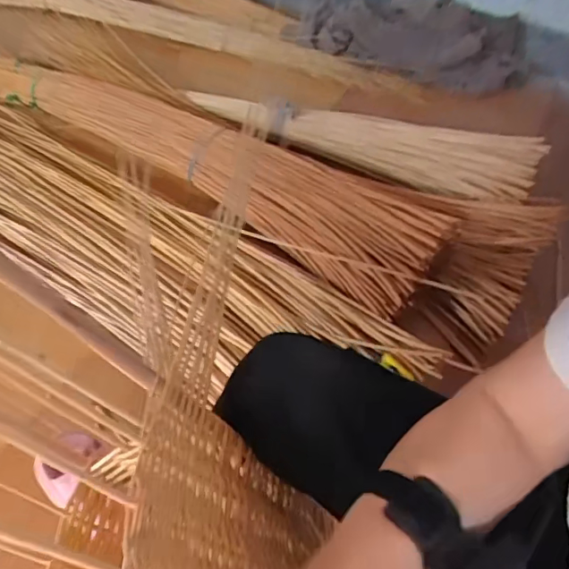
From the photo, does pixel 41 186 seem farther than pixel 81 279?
Yes

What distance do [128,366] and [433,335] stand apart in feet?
2.500

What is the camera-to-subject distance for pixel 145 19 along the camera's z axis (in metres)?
1.985

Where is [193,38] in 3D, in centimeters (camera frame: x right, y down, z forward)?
(-34.5, -93.4, 194.5)

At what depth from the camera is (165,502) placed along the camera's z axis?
0.405 meters

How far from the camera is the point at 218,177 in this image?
4.012 feet

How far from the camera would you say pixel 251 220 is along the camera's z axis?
1144 mm

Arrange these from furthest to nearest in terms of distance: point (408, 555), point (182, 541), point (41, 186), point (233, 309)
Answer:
point (41, 186) > point (233, 309) > point (182, 541) > point (408, 555)

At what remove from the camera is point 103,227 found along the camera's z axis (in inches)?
44.96

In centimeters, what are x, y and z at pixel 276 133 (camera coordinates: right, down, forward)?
(-2.3, -41.1, 139.5)

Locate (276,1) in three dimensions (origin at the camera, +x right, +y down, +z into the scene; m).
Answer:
(-0.037, -1.235, 2.233)

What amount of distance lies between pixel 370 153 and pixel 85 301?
30.79 inches

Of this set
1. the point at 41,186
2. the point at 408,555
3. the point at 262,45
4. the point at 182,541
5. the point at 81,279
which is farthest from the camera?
the point at 262,45

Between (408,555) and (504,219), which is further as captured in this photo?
(504,219)

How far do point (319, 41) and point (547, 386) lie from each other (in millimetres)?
1787

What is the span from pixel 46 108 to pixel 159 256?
735 mm

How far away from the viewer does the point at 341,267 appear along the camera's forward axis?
1015 mm

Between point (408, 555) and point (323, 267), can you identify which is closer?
point (408, 555)

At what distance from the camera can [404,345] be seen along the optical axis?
93.2 centimetres

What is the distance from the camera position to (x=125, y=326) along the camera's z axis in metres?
1.022

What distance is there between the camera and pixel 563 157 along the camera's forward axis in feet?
6.035

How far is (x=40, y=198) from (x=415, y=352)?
3.049ft

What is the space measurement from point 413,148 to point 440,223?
0.368m
